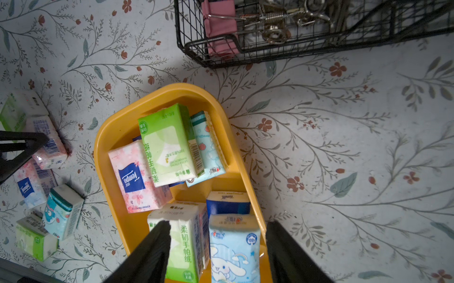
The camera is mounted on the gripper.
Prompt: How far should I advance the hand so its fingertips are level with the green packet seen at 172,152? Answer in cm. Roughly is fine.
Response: 8

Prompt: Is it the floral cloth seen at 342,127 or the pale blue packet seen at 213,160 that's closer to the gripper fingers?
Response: pale blue packet

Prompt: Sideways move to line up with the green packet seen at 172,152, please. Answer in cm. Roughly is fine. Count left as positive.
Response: +5

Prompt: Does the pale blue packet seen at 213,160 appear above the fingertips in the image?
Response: yes

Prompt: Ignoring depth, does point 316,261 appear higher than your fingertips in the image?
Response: no

